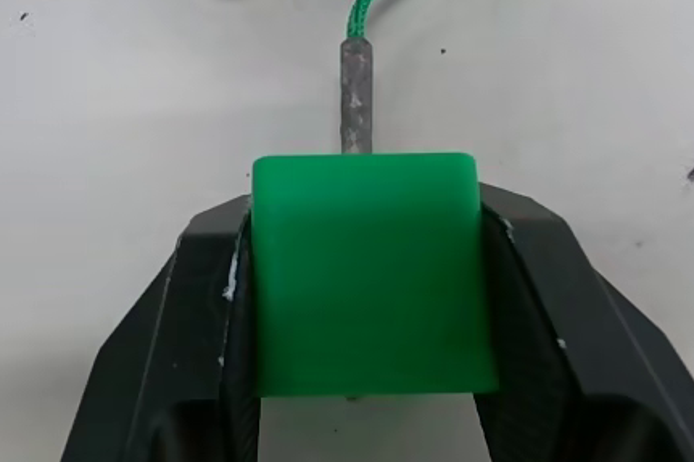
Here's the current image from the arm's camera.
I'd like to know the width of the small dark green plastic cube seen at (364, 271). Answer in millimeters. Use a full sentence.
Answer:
From the image, the width of the small dark green plastic cube seen at (364, 271) is estimated at 27 mm.
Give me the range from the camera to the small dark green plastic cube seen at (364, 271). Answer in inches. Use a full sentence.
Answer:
Seen from the camera, the small dark green plastic cube seen at (364, 271) lies at a depth of 3.0 in.
